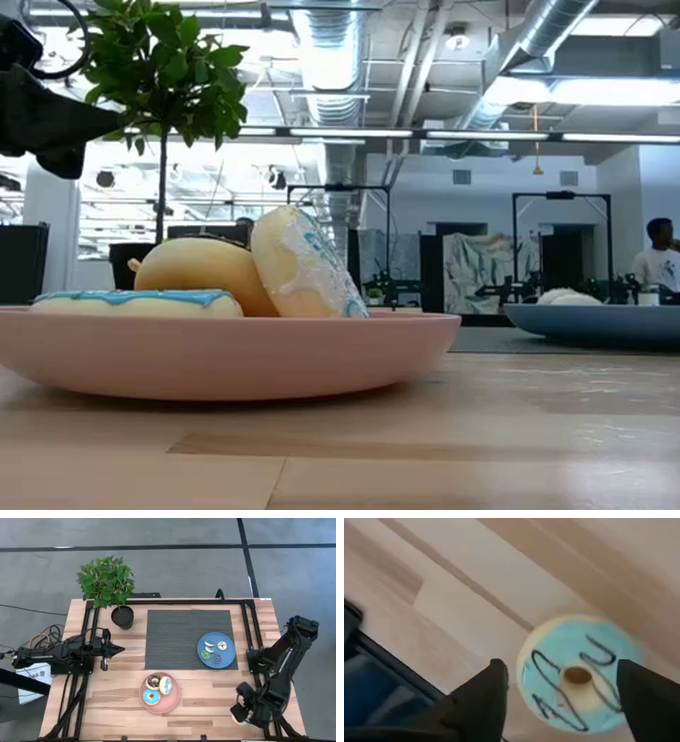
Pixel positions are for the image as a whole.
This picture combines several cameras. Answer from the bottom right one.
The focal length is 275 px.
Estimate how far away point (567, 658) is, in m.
0.17
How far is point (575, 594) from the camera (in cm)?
17.5
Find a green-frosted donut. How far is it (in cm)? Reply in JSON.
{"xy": [574, 676], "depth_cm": 17.3}
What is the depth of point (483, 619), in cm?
19.9
